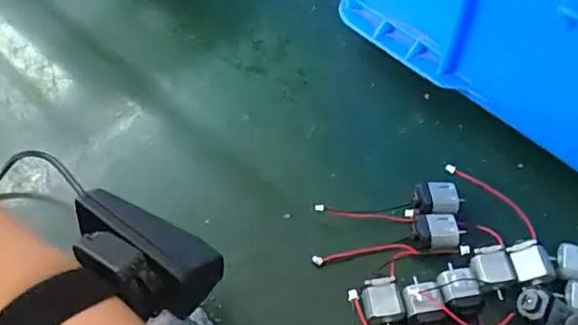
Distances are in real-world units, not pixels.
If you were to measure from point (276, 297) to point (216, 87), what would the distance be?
16.1cm

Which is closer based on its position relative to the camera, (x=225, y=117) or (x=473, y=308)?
(x=473, y=308)

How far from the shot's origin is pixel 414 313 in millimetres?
272

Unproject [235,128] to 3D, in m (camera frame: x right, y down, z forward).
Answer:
(-0.036, -0.022, 0.366)

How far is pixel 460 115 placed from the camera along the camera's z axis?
35.4 centimetres

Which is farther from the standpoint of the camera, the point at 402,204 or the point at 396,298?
the point at 402,204

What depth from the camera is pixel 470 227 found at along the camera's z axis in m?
0.304

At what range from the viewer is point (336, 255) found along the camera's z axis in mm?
306

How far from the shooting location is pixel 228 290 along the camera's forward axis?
30.0 cm

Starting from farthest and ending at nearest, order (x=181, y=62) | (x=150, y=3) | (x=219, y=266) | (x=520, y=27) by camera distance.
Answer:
(x=150, y=3)
(x=181, y=62)
(x=520, y=27)
(x=219, y=266)

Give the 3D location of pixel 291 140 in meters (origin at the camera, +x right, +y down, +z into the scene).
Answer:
(0.002, -0.014, 0.356)

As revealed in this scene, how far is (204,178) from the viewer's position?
1.145 feet

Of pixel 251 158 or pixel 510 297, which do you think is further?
pixel 251 158

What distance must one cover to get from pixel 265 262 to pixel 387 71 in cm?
15.8

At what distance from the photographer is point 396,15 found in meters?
0.355

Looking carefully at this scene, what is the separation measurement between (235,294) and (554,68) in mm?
207

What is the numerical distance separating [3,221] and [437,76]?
25.0 centimetres

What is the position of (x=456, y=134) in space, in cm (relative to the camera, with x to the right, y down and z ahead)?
(10.6, -1.8, 34.9)

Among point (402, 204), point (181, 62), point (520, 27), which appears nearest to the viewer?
point (520, 27)

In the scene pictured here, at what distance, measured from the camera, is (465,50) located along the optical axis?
326 millimetres

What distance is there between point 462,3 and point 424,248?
0.136m

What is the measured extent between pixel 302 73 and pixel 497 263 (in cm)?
18.3

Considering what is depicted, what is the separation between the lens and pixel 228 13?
441mm
